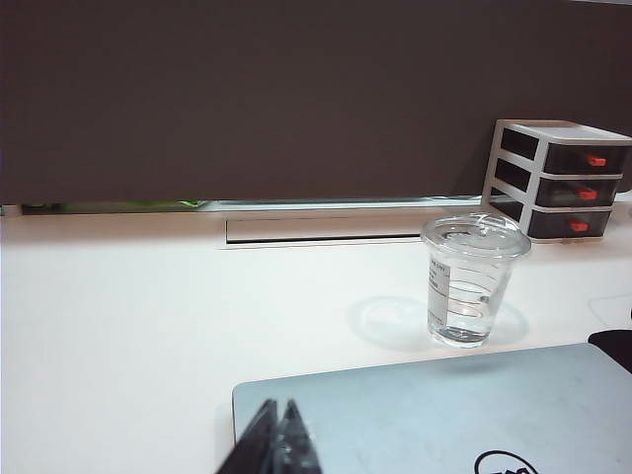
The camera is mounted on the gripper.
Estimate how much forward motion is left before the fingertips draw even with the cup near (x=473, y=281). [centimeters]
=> 26.0 cm ahead.
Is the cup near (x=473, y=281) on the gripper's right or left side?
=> Right, as far as I can tell.
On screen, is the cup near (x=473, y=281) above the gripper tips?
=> Yes.
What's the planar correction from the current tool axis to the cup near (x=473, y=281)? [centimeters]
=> It's 13.7 cm right and 14.4 cm down in the gripper's frame.
